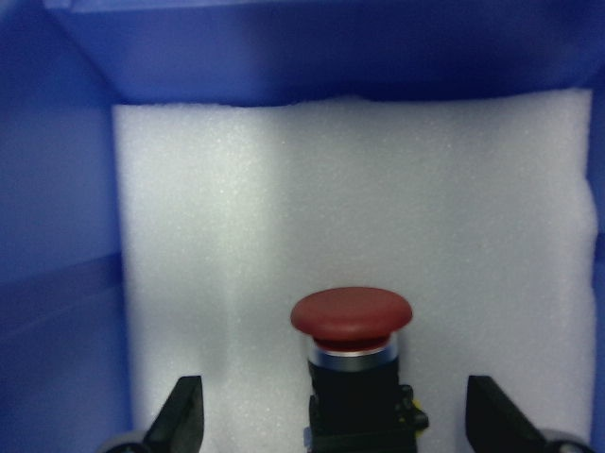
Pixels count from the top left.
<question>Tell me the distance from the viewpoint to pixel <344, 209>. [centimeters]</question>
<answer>I'd estimate 15.9 cm.</answer>
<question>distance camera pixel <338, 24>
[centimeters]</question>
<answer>The camera is 12.9 cm from pixel <338, 24>.</answer>
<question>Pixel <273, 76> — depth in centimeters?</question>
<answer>Estimated at 14.9 cm.</answer>
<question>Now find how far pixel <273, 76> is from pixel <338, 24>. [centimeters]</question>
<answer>Estimated: 3.0 cm.</answer>
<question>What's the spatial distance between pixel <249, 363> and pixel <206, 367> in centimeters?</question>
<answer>My estimate is 1.6 cm.</answer>
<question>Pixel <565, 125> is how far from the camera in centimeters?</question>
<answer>15.6 cm or so.</answer>
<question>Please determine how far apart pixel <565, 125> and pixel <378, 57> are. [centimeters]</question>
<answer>7.3 cm</answer>
